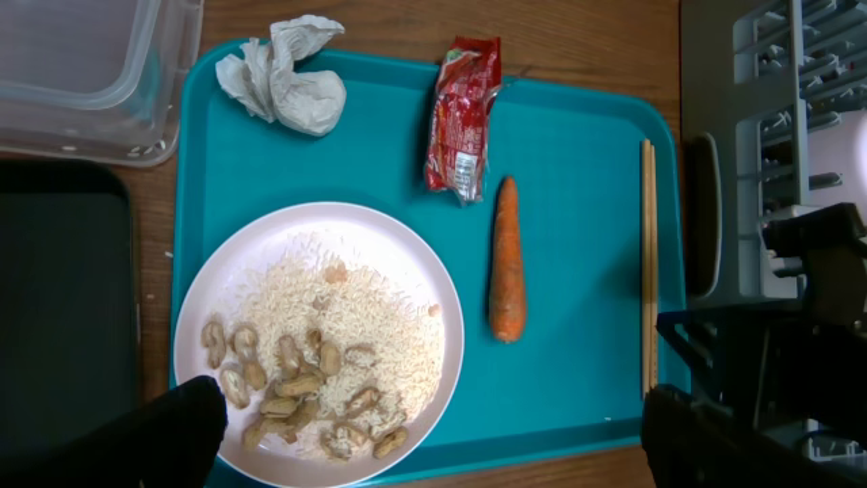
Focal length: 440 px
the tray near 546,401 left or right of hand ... Right.
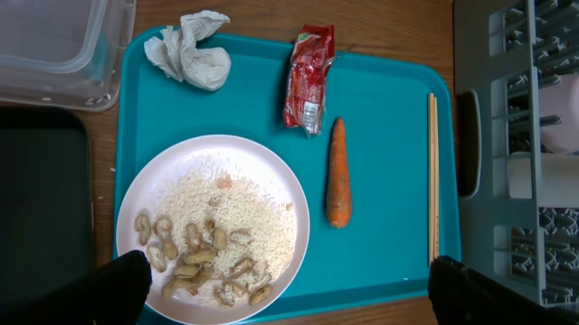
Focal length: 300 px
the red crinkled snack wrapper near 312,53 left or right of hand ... Right.
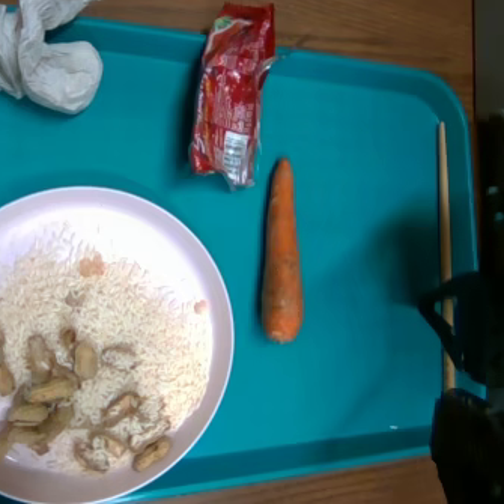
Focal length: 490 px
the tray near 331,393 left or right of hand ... Right.
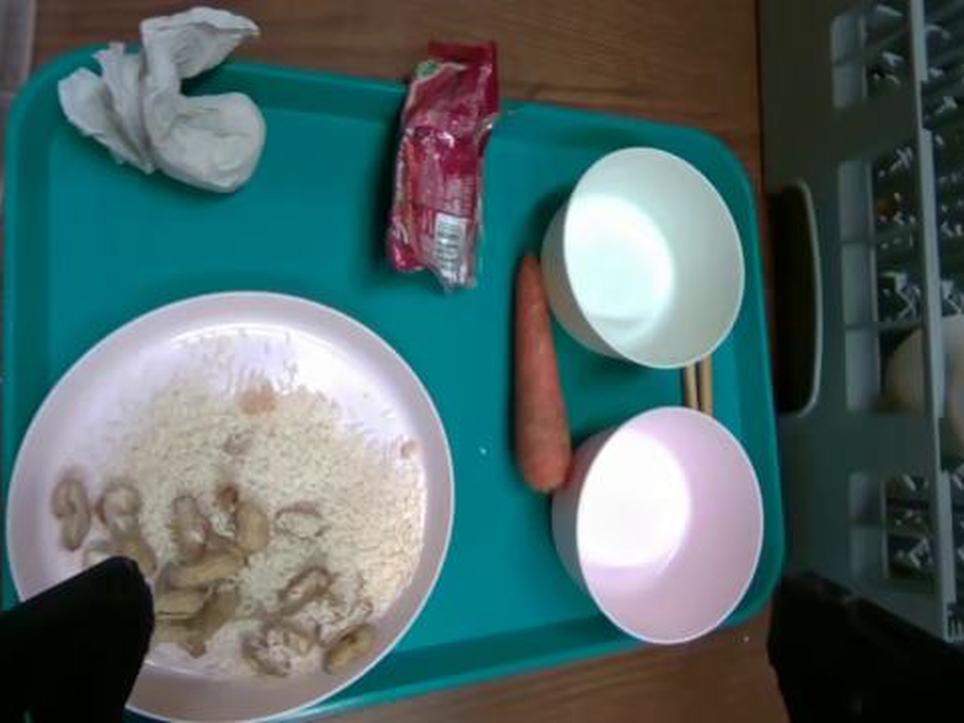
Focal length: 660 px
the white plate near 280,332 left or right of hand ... Left.
